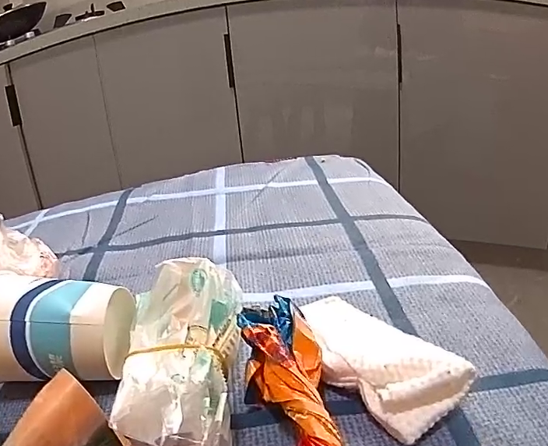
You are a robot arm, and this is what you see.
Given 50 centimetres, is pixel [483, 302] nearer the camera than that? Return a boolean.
True

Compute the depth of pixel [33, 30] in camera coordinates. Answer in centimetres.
It's roughly 158.9 centimetres from the lens.

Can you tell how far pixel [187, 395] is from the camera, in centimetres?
About 16.5 centimetres.

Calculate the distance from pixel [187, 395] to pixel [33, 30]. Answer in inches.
Roughly 73.8 inches.

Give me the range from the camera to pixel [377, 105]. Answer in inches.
About 46.1 inches from the camera.

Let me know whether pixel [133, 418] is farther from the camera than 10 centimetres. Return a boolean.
True

